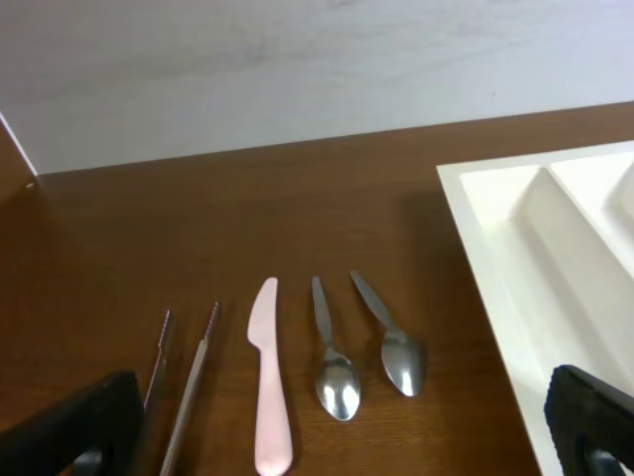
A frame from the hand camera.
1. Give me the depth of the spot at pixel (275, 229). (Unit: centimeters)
44.9 centimetres, roughly.
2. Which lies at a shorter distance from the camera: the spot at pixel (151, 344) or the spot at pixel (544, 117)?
The nearer one is the spot at pixel (151, 344).
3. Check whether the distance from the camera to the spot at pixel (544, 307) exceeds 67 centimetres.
No.
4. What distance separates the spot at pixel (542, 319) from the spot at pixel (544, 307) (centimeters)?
That's roughly 1.2 centimetres.
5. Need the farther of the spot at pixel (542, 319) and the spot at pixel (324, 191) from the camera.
The spot at pixel (324, 191) is deeper.
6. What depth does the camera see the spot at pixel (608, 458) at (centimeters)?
Approximately 7.7 centimetres.
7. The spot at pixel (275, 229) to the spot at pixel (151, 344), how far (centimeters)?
Roughly 16.3 centimetres in a straight line.
